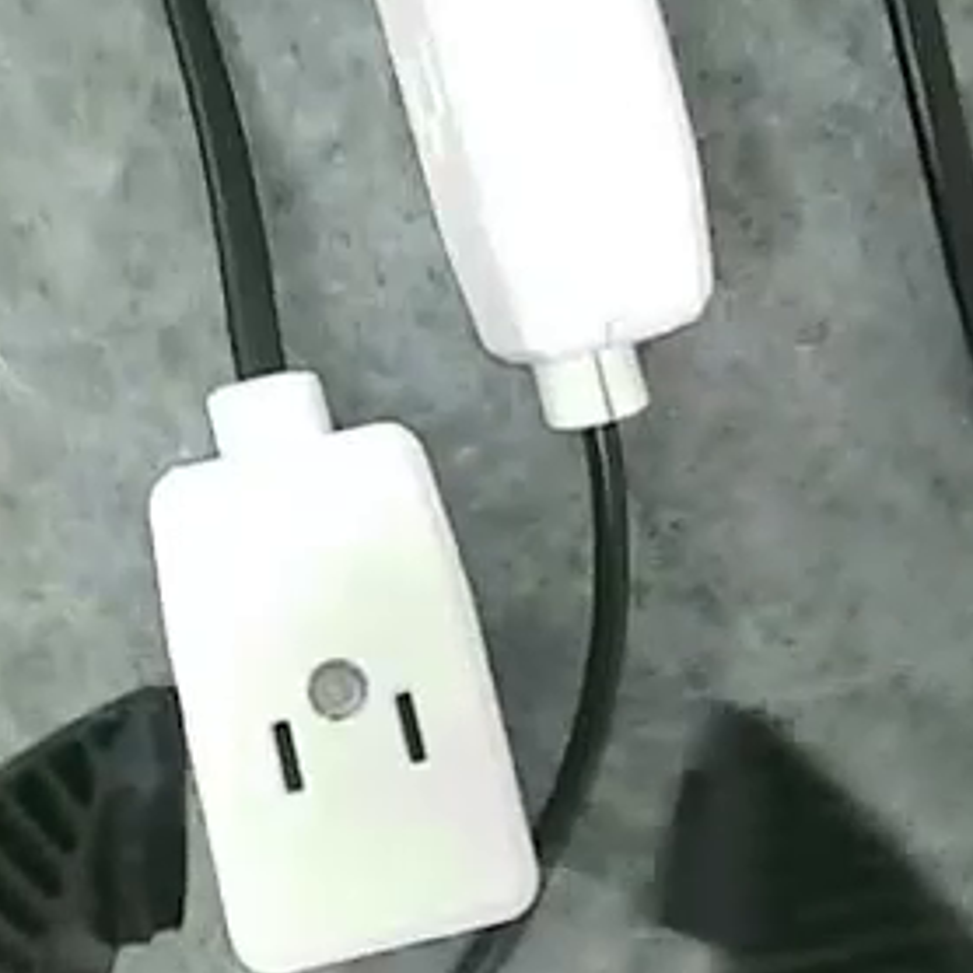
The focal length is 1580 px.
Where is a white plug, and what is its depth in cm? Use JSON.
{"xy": [341, 708], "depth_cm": 14.5}
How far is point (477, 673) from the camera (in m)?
0.145
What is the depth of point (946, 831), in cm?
17.6
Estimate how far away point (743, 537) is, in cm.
17.5
